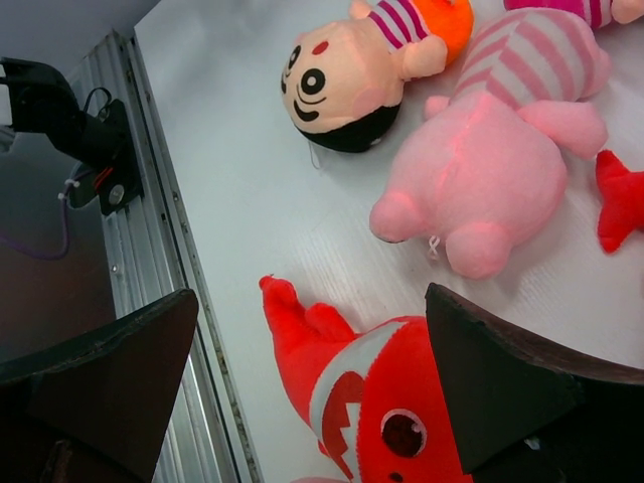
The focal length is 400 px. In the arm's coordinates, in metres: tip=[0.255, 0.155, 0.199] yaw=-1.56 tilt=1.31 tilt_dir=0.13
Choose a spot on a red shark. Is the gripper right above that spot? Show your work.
Red shark: at (620, 185)
Spot straight below the gripper: (384, 335)
Gap right in the picture ≈ 0.145 m
Gap up in the picture ≈ 0.088 m
Picture right, in the arm's axes = (cos(yaw), sin(yaw)) = (cos(-1.56), sin(-1.56)) = (0.011, -1.000)
Picture up, in the arm's axes = (-sin(yaw), cos(yaw)) = (1.000, 0.011)
Move = gap right × picture right + gap up × picture up = 0.145 × (0.011, -1.000) + 0.088 × (1.000, 0.011) = (0.090, -0.144) m
Goal = tip + move = (0.255, 0.155) + (0.090, -0.144) = (0.345, 0.011) m
Distance to move = √(0.090² + (-0.144)²) = 0.170 m
Lined up (within 0.02 m)? 0.170 ≥ 0.02, so no
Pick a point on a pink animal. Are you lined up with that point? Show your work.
Pink animal: at (477, 183)
Spot straight below the gripper: (384, 335)
Gap right in the picture ≈ 0.063 m
Gap up in the picture ≈ 0.086 m
Picture right, in the arm's axes = (cos(yaw), sin(yaw)) = (cos(-1.56), sin(-1.56)) = (0.011, -1.000)
Picture up, in the arm's axes = (-sin(yaw), cos(yaw)) = (1.000, 0.011)
Move = gap right × picture right + gap up × picture up = 0.063 × (0.011, -1.000) + 0.086 × (1.000, 0.011) = (0.087, -0.062) m
Goal = tip + move = (0.255, 0.155) + (0.087, -0.062) = (0.342, 0.093) m
Distance to move = √(0.087² + (-0.062)²) = 0.107 m
Lined up (within 0.02 m)? 0.107 ≥ 0.02, so no
